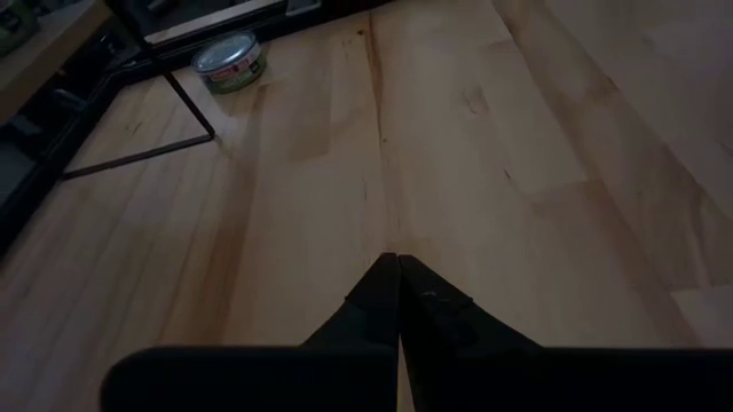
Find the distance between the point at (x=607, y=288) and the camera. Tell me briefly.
Looking through the camera, the point at (x=607, y=288) is about 19.5 centimeters away.
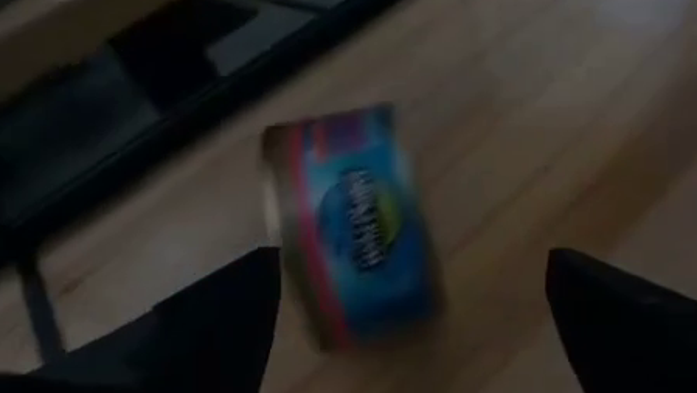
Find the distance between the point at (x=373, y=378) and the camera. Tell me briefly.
Looking through the camera, the point at (x=373, y=378) is about 19.2 centimeters away.
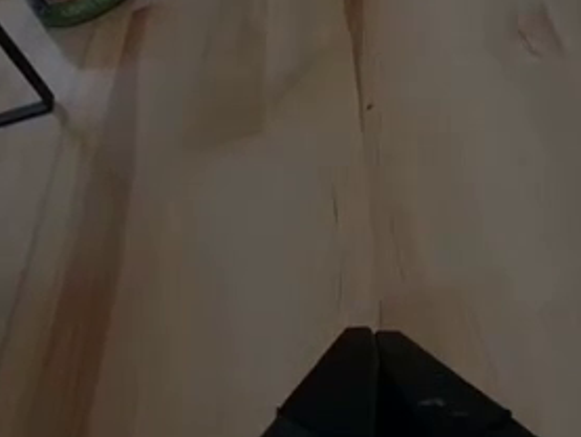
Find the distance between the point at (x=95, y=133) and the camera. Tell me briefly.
Looking through the camera, the point at (x=95, y=133) is about 37.3 centimeters away.
